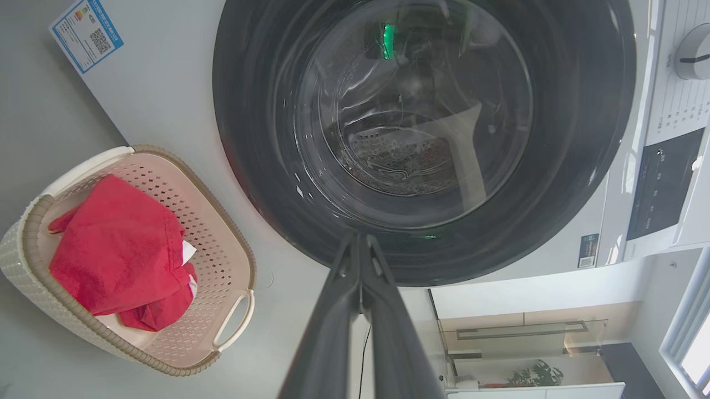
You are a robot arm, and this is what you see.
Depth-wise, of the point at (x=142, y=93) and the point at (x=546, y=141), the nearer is the point at (x=546, y=141).
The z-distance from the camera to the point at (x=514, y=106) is 29.8 centimetres.
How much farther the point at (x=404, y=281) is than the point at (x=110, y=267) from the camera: 10.4 centimetres.
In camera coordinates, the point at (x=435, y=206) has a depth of 39.7 centimetres.
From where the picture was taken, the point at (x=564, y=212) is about 29.1 centimetres away.
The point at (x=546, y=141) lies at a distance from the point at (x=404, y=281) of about 25.1 centimetres.
